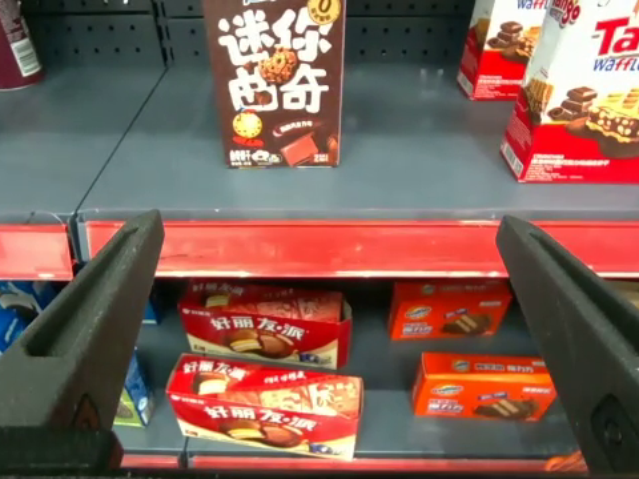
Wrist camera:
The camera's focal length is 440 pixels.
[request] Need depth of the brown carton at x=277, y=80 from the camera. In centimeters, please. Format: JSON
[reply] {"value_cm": 28.6}
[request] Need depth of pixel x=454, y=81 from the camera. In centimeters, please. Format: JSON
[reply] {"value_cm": 46.0}
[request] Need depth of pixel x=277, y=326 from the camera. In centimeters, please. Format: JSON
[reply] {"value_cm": 60.3}
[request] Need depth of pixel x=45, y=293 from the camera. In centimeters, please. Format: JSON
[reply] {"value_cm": 61.0}
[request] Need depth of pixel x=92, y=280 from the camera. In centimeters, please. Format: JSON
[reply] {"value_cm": 9.2}
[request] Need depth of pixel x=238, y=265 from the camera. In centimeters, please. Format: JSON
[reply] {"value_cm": 29.6}
